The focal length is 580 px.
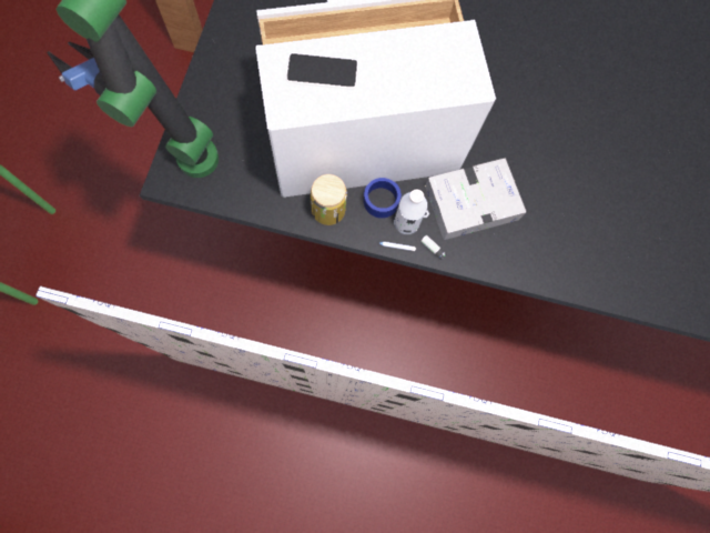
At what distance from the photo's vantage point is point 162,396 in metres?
2.192

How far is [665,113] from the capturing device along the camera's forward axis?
162.8 cm

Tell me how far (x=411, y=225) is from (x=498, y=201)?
0.781 ft

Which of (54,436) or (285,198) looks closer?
(285,198)

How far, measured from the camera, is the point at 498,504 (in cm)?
214.2

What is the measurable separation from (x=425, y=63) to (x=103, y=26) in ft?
2.064

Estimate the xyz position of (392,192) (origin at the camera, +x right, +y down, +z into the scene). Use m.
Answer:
(0.098, -0.194, 1.521)

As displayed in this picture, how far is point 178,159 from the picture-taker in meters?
1.485

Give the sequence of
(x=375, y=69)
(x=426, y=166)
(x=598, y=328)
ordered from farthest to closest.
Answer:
1. (x=598, y=328)
2. (x=426, y=166)
3. (x=375, y=69)

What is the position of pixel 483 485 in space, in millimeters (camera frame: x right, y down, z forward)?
(479, 818, 2158)

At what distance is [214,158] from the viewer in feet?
4.895

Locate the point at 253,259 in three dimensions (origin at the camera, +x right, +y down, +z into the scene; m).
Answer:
(-0.414, -0.029, 2.355)

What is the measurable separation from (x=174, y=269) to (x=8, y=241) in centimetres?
68.0

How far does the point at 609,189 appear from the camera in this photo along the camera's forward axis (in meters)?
1.556

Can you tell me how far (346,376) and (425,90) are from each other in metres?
0.615

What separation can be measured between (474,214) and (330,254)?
3.305 ft

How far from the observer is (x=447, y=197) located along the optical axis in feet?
4.806

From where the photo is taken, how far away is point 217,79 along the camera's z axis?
1593 millimetres

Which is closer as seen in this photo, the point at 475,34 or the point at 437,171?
the point at 475,34

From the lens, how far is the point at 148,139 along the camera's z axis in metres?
2.478

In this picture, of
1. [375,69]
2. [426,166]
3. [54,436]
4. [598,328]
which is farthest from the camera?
[598,328]

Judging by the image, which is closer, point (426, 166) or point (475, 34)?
point (475, 34)

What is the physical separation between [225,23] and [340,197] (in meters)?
0.679
